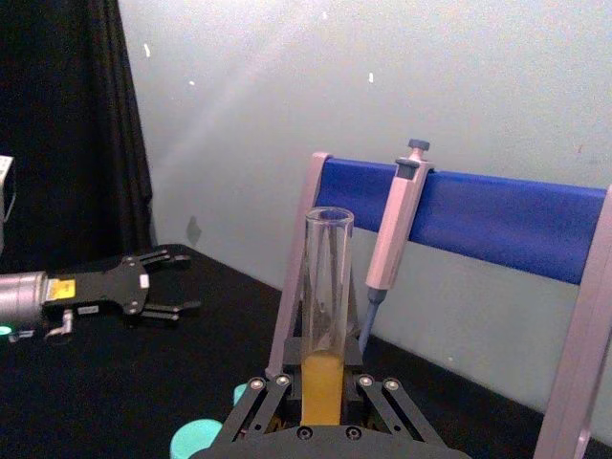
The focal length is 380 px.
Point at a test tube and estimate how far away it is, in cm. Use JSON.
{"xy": [328, 224], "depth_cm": 11.6}
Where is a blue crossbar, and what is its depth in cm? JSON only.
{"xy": [532, 227], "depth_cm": 27.6}
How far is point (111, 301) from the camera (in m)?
0.384
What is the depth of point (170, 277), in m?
0.742
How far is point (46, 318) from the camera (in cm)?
36.7
